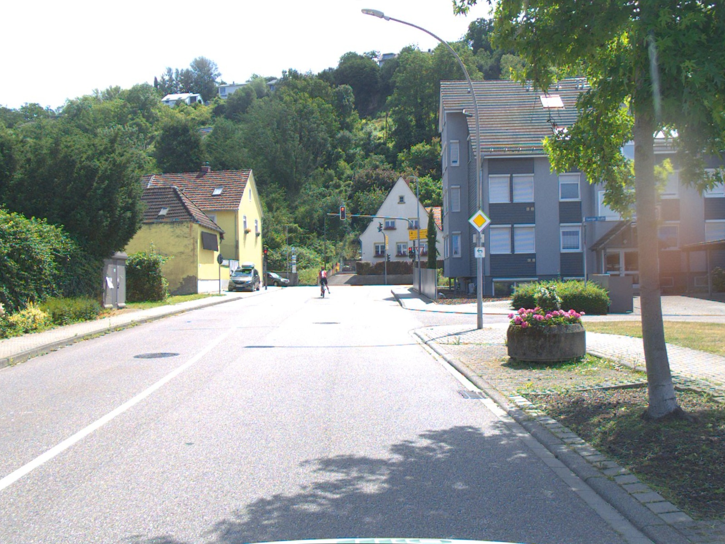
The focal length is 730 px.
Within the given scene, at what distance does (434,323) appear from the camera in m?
21.6

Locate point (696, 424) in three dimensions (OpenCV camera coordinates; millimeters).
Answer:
(2900, 1256, 6383)

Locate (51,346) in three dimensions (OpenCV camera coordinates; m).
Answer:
(-6.72, 1.53, 15.75)

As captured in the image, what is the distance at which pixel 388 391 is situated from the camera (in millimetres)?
9273

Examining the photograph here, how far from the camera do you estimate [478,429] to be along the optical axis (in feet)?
23.1

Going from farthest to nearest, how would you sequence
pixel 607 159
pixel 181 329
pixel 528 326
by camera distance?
pixel 181 329 > pixel 528 326 > pixel 607 159

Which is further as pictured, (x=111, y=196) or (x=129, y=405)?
(x=111, y=196)

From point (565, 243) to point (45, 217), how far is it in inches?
1046

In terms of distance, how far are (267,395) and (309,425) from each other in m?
2.02

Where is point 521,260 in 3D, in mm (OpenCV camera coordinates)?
(8624, -577, 39686)

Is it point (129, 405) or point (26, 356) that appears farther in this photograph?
point (26, 356)

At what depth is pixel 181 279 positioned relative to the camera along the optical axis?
48.2 m

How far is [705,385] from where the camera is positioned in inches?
322

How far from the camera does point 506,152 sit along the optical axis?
129 ft

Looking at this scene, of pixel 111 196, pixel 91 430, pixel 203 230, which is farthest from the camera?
pixel 203 230

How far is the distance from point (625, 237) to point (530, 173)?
593cm

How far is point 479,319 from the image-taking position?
23.2m

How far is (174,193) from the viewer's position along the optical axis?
50861mm

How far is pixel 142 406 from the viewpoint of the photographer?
839 centimetres

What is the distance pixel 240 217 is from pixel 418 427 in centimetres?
5375

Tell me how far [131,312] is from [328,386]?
20.0m

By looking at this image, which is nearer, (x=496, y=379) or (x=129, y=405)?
(x=129, y=405)

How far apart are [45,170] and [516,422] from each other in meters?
20.8
